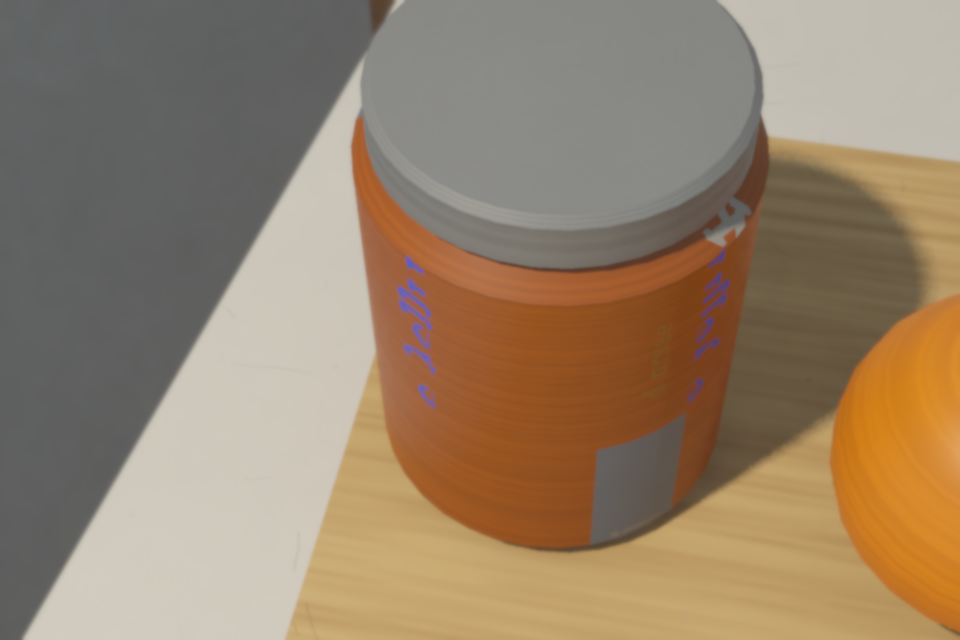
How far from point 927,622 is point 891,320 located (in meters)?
0.09

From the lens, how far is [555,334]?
0.29 meters

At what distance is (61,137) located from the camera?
0.64 m

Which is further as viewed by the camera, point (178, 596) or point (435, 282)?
point (178, 596)

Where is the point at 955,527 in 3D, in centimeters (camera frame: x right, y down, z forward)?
(9.8, 4.3, 30.5)

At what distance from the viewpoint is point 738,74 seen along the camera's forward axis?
0.29 m

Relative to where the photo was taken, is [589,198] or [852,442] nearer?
[589,198]

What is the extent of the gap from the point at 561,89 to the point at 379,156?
0.125 feet

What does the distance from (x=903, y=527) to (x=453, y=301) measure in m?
0.11

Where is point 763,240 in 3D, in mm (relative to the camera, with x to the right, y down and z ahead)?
(81, -23, 426)

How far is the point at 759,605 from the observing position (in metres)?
0.36

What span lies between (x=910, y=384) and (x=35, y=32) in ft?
1.37

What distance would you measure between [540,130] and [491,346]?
0.148ft

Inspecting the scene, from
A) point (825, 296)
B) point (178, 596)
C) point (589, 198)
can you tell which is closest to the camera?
point (589, 198)

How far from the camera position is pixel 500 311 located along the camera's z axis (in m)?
0.29

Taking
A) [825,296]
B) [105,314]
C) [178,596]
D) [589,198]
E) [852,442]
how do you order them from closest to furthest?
[589,198] < [852,442] < [178,596] < [825,296] < [105,314]

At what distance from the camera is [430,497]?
367 mm

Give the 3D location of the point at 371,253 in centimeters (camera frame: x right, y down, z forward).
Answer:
(-2.3, -1.4, 31.2)

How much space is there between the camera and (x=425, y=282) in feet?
0.97

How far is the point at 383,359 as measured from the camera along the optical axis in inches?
13.54

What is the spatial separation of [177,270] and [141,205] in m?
0.07

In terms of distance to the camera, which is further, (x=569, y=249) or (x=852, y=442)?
(x=852, y=442)

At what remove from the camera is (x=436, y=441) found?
34.1cm
